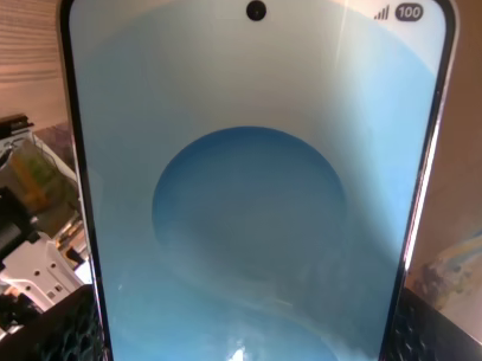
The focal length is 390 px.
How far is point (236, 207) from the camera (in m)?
0.081
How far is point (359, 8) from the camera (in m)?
0.067
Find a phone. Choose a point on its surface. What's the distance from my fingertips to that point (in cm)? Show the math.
Where the fingertips would meet: pixel (241, 305), depth ~ 9.5 cm
Phone: pixel (257, 83), depth ~ 7.2 cm
Forward = object depth - fingertip depth = 7.2 - 9.5 = -2.3 cm
Right of the fingertips ~ 0.3 cm
Down from the fingertips ~ -5.0 cm
Straight-line distance = sqrt(forward**2 + right**2 + down**2) = sqrt((-2.3)**2 + 0.3**2 + (-5.0)**2) = 5.5 cm
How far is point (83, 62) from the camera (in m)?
0.071
